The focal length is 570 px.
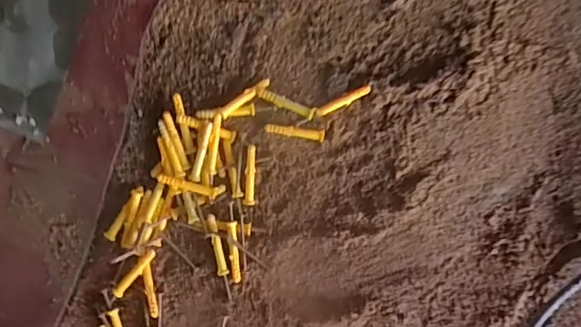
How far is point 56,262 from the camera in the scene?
538mm

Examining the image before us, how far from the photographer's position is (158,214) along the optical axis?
53.8cm

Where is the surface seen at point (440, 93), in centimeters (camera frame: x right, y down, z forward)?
(14.1, -6.6, 53.6)

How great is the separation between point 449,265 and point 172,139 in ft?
0.941

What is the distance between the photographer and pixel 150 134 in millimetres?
545

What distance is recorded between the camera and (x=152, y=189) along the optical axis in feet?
1.763

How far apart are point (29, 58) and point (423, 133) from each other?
1.246ft

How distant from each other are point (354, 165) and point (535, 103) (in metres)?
0.184

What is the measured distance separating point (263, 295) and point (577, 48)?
0.381 m

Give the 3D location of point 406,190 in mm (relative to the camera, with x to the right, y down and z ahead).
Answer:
(110, 25, 540)

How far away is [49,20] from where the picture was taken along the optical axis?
21.37 inches

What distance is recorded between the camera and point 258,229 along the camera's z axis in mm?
541

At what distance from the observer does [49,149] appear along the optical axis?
0.536 meters

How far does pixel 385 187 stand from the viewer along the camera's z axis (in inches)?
21.43

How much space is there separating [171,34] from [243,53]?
0.072 meters

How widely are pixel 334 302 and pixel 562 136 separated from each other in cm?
26.9

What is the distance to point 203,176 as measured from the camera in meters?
0.536

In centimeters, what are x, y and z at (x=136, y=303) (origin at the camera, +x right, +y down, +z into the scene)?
(-14.6, 13.3, 54.2)
